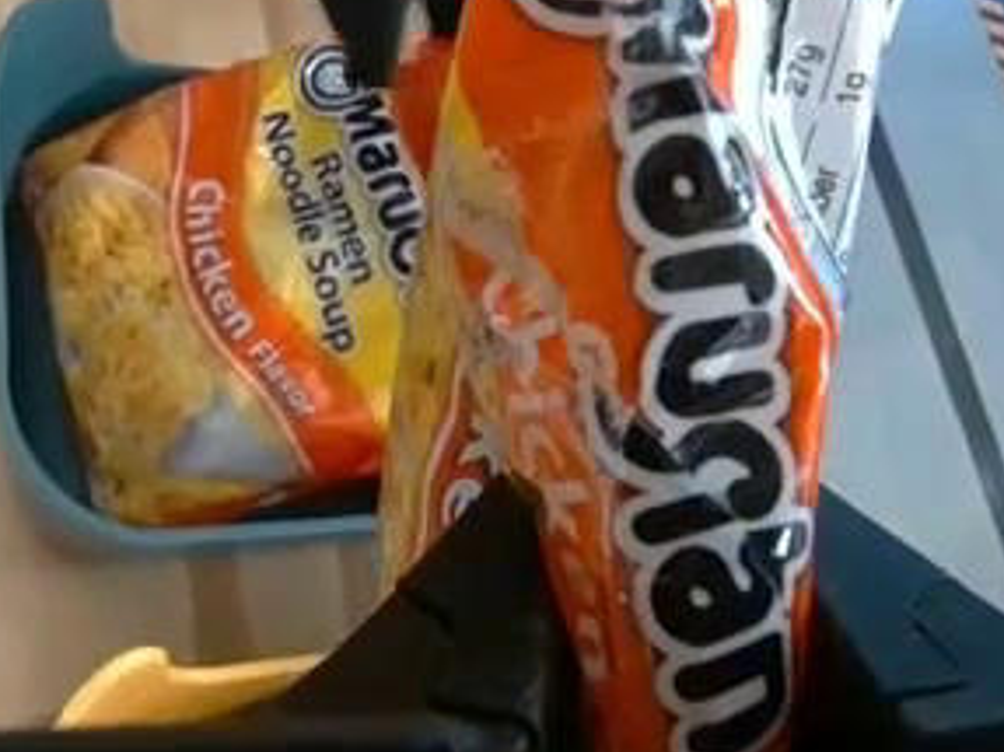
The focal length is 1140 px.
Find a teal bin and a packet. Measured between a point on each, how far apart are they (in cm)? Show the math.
Teal bin: at (64, 71), depth: about 28.6 cm
Packet: at (225, 204), depth: about 29.5 cm
Difference in the image plane: about 5.1 cm
Depth difference = 29.5 - 28.6 = 0.9 cm
Total distance = sqrt(difference in the image plane^2 + depth difference^2) = sqrt(5.1^2 + 0.9^2) = 5.2 cm
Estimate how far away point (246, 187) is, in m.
0.29
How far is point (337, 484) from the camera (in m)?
0.30
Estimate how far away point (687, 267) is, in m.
0.07
